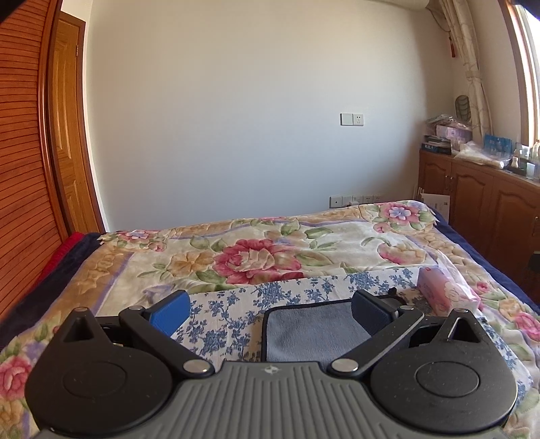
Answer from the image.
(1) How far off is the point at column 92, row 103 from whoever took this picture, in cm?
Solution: 127.4
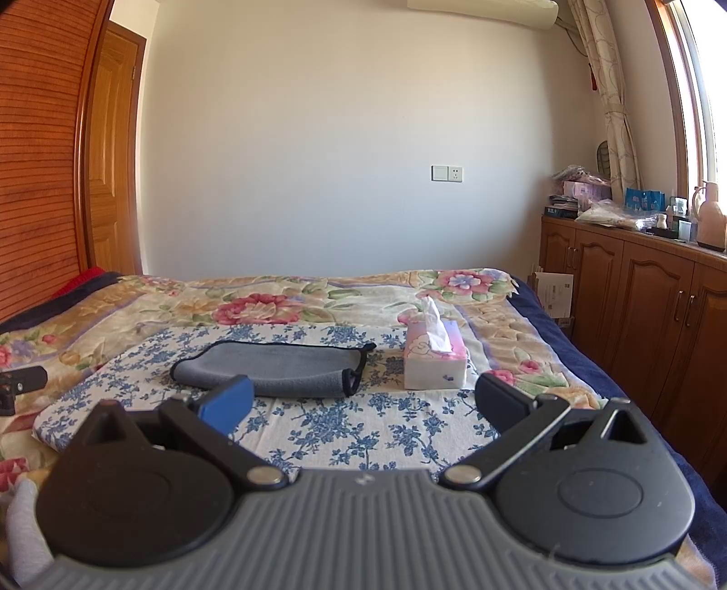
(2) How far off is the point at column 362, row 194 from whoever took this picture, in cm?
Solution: 171.3
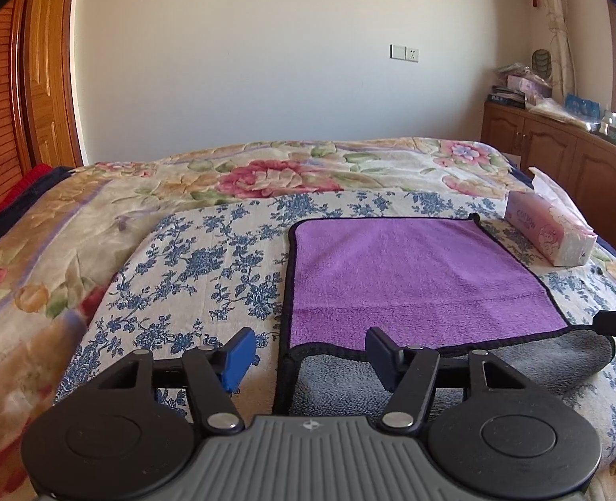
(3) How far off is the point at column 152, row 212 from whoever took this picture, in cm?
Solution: 48.2
